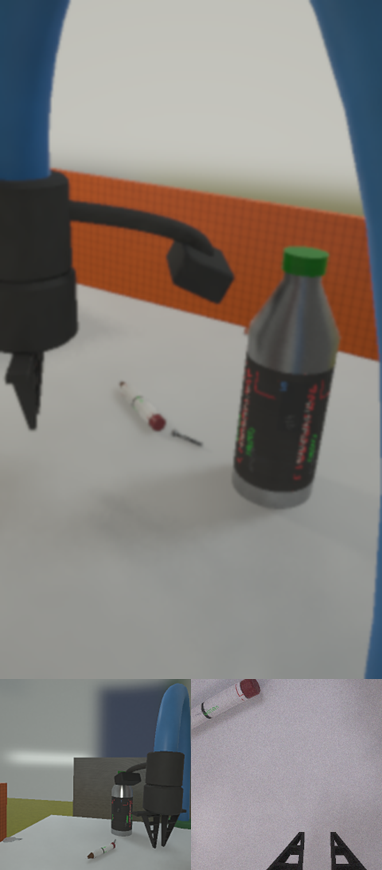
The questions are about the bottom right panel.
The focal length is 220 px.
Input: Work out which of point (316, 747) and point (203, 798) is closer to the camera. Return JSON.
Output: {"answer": "point (316, 747)"}
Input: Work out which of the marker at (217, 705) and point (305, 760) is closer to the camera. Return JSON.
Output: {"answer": "marker at (217, 705)"}
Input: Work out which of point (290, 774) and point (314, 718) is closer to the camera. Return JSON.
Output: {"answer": "point (314, 718)"}
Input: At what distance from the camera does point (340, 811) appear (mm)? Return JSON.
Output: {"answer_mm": 188}
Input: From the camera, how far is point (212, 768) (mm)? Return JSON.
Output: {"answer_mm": 188}
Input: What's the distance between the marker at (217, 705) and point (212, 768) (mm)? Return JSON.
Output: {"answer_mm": 64}
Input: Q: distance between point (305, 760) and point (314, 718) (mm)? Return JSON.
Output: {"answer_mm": 35}
